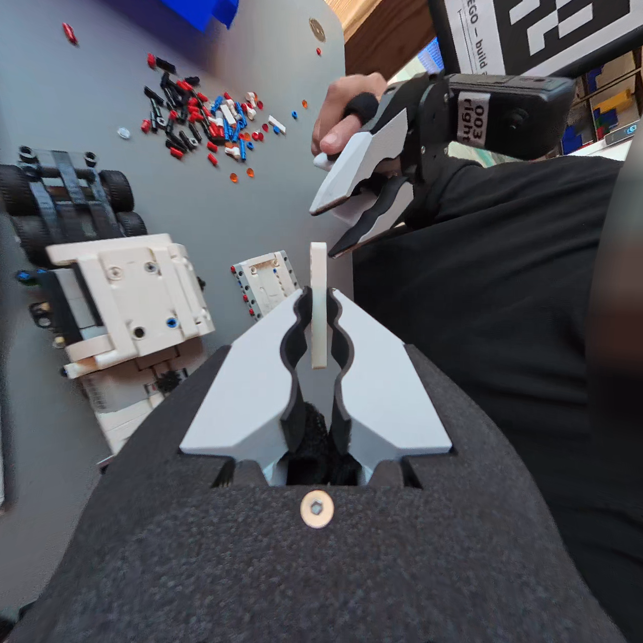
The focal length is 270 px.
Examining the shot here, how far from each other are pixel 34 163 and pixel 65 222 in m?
0.042

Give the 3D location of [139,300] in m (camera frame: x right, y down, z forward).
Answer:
(-0.096, -0.011, 0.142)

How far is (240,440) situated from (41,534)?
0.726ft

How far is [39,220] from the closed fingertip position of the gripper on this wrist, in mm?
186

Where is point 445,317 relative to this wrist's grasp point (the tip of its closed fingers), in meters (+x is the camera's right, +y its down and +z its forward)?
(0.176, 0.008, 0.229)

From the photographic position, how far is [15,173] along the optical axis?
16.4 cm

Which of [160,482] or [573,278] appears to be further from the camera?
[573,278]

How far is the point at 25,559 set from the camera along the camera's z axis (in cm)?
16.8

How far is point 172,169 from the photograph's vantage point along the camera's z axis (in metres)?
0.256

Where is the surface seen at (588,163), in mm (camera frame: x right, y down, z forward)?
(331, -196, 334)

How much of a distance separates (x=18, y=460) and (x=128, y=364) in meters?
0.104

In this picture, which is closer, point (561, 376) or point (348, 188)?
point (348, 188)

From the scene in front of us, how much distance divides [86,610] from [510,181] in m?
0.502

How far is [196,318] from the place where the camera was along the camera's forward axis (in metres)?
0.161

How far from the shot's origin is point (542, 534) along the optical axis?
5.0 cm

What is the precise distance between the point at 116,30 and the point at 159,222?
171 mm

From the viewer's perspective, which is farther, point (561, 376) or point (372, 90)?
point (561, 376)

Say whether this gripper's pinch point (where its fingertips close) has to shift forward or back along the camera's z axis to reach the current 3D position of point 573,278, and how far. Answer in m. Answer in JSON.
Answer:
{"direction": "forward", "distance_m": 0.153}

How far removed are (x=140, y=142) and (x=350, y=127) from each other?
0.188 metres

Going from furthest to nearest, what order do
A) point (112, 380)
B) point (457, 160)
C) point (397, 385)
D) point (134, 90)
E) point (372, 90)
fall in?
point (457, 160), point (134, 90), point (372, 90), point (112, 380), point (397, 385)

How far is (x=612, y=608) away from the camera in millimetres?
244

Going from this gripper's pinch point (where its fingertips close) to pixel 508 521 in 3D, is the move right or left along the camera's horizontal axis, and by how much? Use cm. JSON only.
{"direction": "right", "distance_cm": 3.6}

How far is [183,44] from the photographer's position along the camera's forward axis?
278 mm

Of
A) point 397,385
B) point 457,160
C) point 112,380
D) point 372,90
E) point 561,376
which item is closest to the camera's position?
point 397,385

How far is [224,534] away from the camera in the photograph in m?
0.046

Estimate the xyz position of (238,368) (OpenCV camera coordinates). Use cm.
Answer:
(-2.7, 1.5, 8.6)

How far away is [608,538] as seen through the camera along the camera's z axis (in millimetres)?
257
